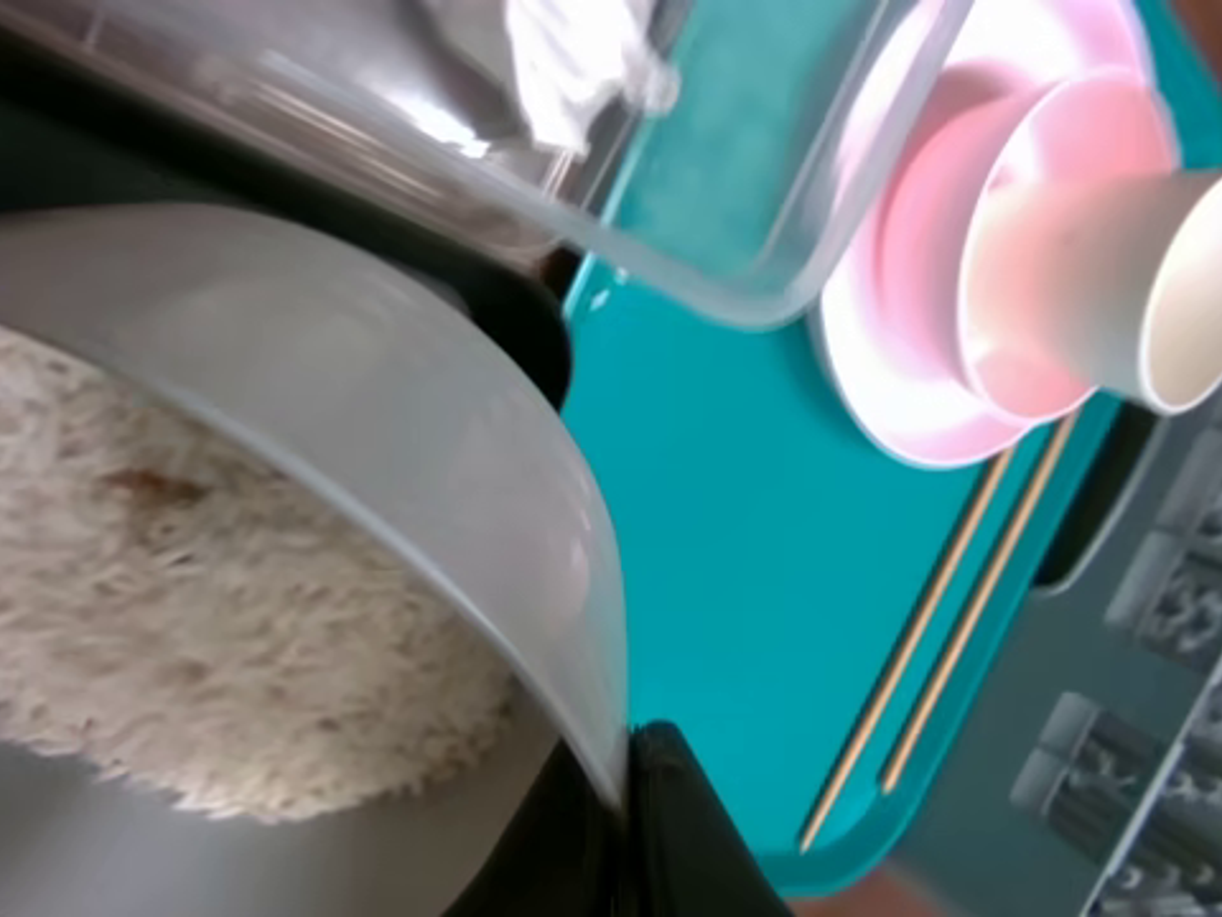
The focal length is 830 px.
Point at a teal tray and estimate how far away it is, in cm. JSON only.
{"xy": [782, 531], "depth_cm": 32.5}
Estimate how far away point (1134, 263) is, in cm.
24.1
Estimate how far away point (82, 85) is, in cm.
17.1
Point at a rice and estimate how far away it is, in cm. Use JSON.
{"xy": [189, 635], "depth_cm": 12.5}
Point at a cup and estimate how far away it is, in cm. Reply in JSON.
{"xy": [1121, 271], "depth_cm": 24.4}
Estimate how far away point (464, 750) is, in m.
0.128
